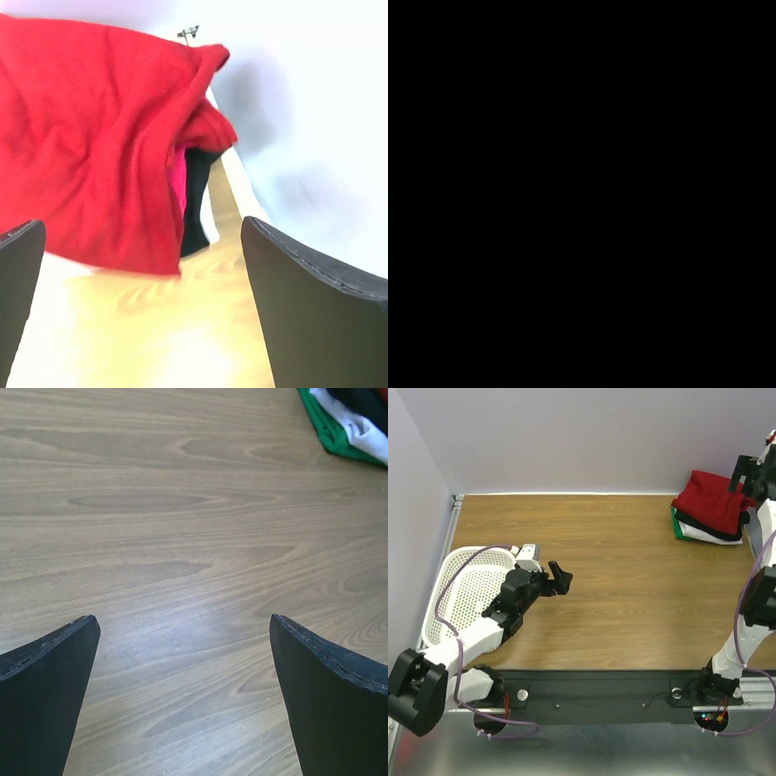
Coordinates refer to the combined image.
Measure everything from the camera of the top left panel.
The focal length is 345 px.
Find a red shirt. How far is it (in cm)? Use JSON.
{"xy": [83, 135], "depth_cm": 29.5}
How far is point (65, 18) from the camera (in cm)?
36.5
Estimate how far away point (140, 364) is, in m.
0.379
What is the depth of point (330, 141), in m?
0.254
